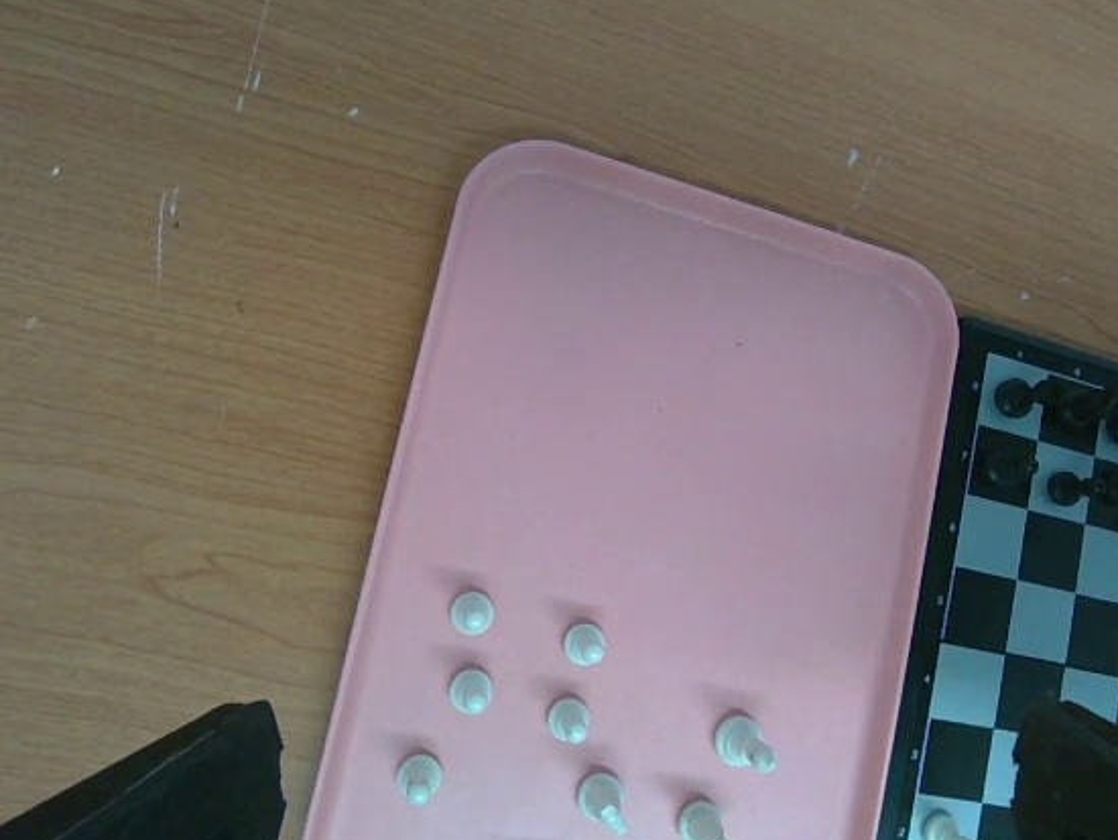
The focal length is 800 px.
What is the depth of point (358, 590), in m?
0.29
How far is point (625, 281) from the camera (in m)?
0.32
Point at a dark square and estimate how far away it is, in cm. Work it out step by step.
Location: (1053, 542)
Edge pixels: (1045, 585), (1056, 518)
Apparent span = sqrt((1056 - 1045)^2 + (585 - 518)^2) = 68 px
Actual span ≈ 3.0 cm
Distance = focal length * actual span / apparent span = 800 * 3.0 / 68 = 35.3 cm
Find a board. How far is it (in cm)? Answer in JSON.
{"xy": [1049, 598], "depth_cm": 35.0}
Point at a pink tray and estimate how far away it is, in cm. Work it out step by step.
Location: (675, 420)
Edge pixels: (378, 528), (905, 652)
Apparent span = sqrt((905 - 378)^2 + (652 - 528)^2) = 541 px
Actual span ≈ 22.0 cm
Distance = focal length * actual span / apparent span = 800 * 22.0 / 541 = 32.5 cm
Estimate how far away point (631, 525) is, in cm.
31.7
